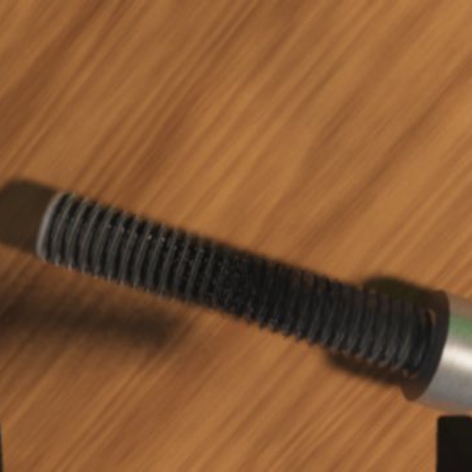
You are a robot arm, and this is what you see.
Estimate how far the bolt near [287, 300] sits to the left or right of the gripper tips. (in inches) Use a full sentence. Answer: The lateral move that lines the hand up with the bolt near [287, 300] is 0.6 inches right.
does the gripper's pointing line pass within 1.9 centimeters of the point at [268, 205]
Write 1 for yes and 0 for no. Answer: 0
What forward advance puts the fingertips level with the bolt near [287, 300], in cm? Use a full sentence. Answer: The axial distance from the jaws to the bolt near [287, 300] is 4.6 centimeters.
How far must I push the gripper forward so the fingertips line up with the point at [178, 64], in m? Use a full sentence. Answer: In the gripper's forward direction, the gap from the tips to the point at [178, 64] measures 0.066 meters.
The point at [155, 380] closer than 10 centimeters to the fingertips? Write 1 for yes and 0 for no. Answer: 1
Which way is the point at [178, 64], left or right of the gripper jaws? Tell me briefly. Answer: The point at [178, 64] is positioned to the gripper's left.
